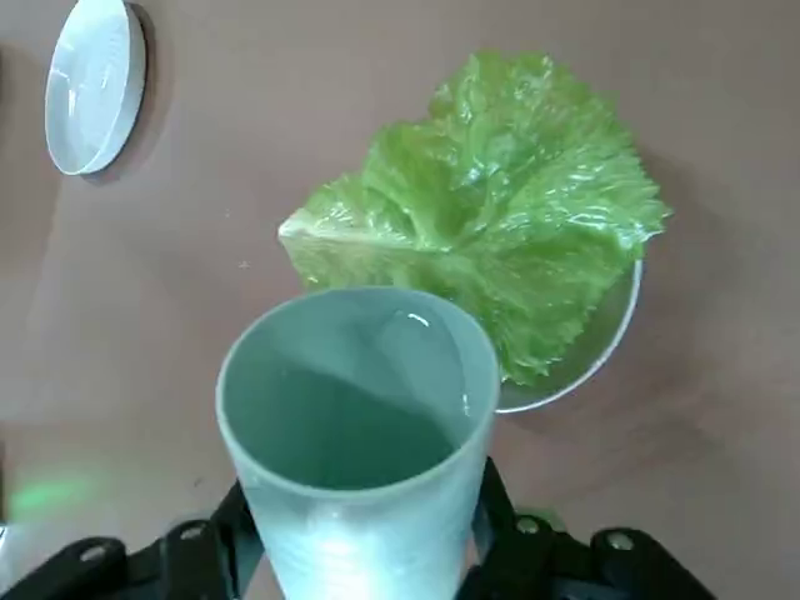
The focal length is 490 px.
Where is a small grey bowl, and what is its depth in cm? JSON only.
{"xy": [590, 350], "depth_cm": 17.4}
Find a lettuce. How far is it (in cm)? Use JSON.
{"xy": [509, 203], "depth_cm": 18.6}
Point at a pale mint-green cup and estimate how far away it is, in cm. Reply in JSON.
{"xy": [356, 394], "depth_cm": 15.9}
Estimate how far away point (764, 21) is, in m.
0.190
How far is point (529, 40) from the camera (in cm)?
24.2
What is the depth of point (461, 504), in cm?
10.8
